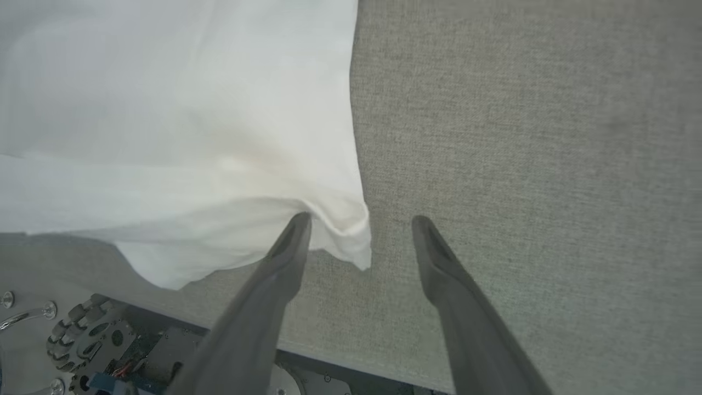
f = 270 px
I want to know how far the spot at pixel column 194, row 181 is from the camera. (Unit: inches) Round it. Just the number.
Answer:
5
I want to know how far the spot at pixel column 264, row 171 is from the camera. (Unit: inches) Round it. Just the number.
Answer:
5
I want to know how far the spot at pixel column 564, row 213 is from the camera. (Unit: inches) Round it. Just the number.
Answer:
5
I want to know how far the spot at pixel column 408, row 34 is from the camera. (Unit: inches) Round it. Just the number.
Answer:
5
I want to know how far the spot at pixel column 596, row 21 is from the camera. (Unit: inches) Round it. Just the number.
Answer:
5
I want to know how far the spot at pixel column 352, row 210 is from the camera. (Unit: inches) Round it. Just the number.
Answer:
5
